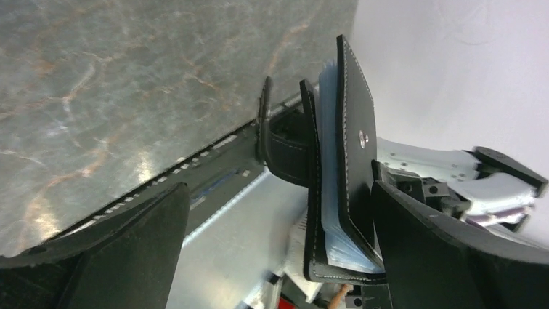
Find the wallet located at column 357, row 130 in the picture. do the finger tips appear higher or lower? In the picture, the finger tips appear lower than the wallet located at column 357, row 130.
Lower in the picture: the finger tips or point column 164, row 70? In the picture, the finger tips appear lower than point column 164, row 70.
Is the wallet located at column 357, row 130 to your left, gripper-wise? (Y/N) N
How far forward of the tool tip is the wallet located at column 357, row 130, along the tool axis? That'd be 2.2 cm.
